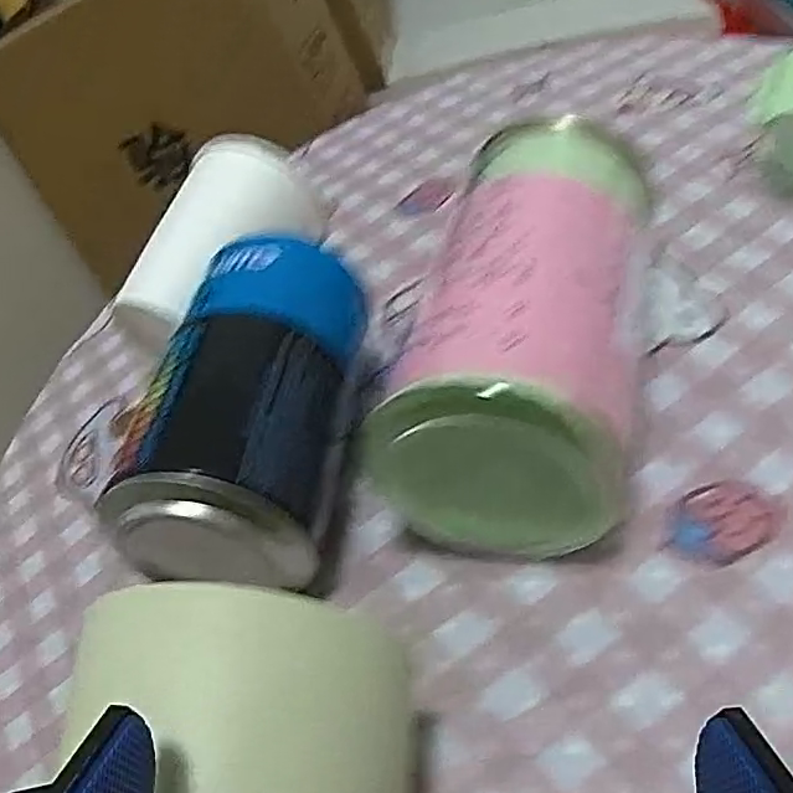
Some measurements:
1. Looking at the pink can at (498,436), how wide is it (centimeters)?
5.8 cm or so.
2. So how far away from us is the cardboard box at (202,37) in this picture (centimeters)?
Roughly 82.1 cm from the viewpoint.
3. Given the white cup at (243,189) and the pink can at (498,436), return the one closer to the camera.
The closer one is the pink can.
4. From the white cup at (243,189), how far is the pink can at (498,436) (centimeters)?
About 19.2 cm, straight-line.
